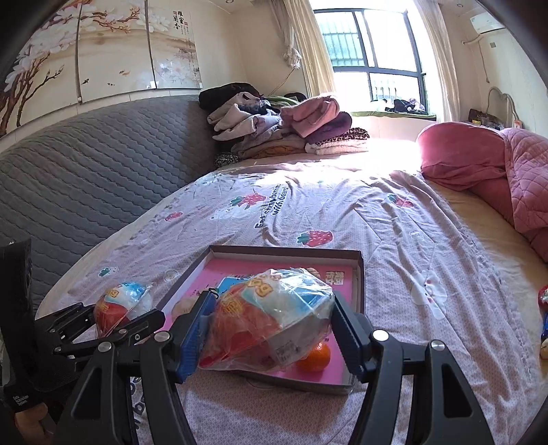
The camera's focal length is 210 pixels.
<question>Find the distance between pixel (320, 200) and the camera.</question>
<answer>About 560 mm</answer>
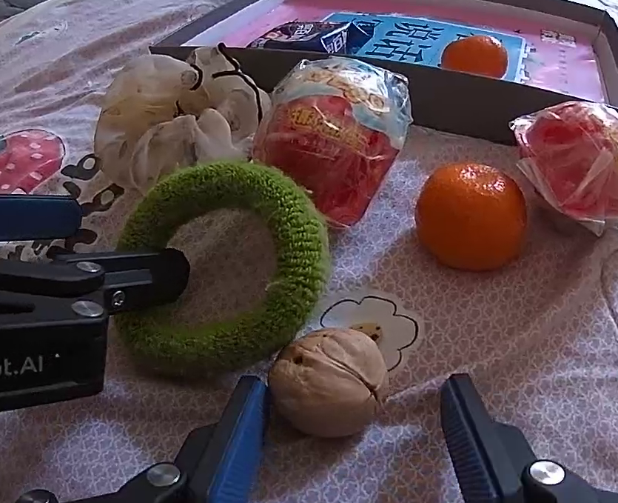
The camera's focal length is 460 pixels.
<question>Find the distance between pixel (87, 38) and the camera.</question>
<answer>About 402 mm</answer>
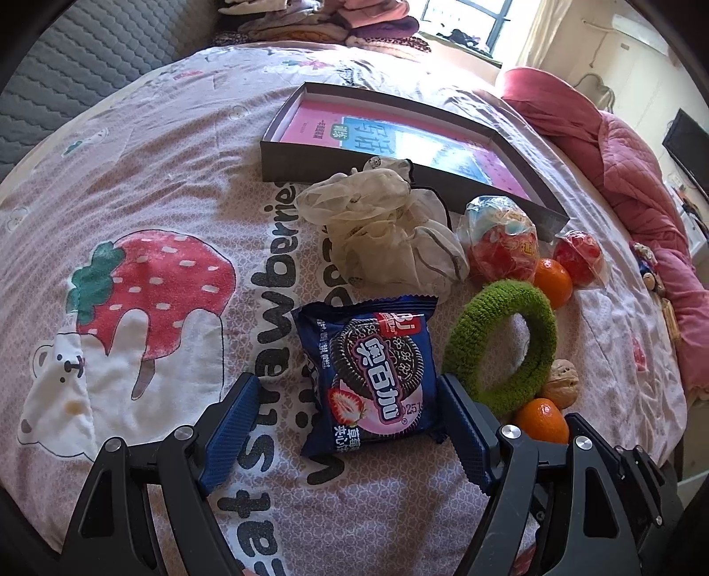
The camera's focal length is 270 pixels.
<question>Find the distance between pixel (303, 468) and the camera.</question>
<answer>About 97 mm</answer>
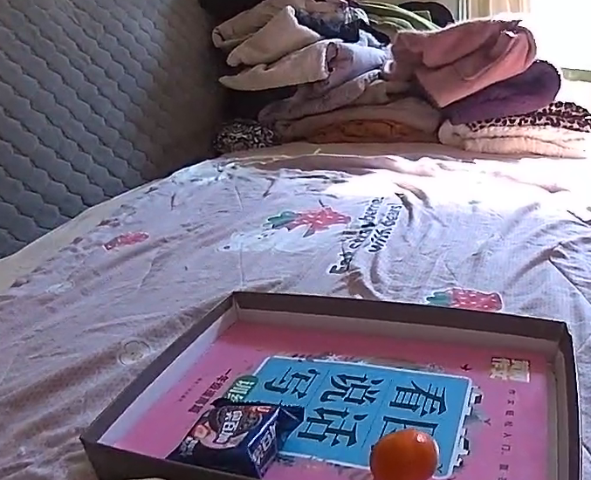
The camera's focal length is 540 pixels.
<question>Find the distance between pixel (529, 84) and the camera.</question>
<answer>About 1167 mm</answer>
